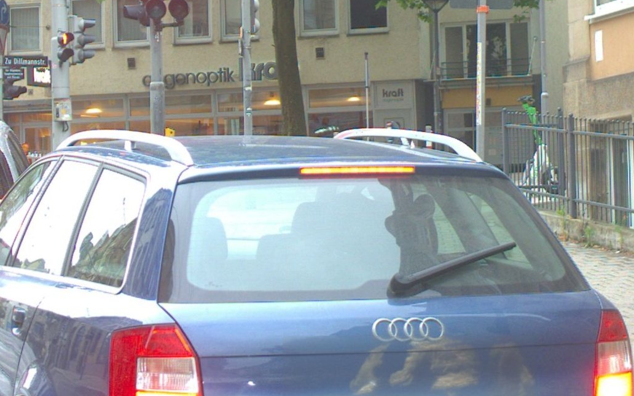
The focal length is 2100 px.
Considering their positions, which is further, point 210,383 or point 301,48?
point 301,48

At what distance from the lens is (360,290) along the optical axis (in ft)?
18.5

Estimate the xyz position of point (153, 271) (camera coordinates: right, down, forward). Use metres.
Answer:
(-0.43, 0.19, 5.54)

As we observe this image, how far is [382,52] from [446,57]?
1793mm

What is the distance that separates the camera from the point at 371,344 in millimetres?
5584

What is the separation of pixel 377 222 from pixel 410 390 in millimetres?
486

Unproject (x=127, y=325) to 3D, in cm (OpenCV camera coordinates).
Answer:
(-52, 34, 572)

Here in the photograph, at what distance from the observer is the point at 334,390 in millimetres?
5495

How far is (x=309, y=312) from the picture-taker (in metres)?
5.59

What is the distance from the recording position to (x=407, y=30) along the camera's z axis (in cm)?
5731

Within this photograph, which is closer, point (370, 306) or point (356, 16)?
point (370, 306)

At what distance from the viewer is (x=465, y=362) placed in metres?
5.63

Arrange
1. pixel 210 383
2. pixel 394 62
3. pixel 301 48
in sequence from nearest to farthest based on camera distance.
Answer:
pixel 210 383 < pixel 301 48 < pixel 394 62

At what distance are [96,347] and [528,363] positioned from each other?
1191 millimetres

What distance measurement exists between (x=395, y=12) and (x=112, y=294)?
57698 mm

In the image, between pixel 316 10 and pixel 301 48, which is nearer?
pixel 301 48

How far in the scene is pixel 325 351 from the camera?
553 centimetres

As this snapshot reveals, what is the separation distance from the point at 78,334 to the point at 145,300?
1.57ft

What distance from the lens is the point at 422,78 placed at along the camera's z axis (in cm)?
5771

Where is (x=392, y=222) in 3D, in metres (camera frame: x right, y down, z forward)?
(0.21, 0.07, 5.74)

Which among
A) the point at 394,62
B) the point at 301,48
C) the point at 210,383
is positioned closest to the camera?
the point at 210,383

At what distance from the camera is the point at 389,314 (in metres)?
5.66

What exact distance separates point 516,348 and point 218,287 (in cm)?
82
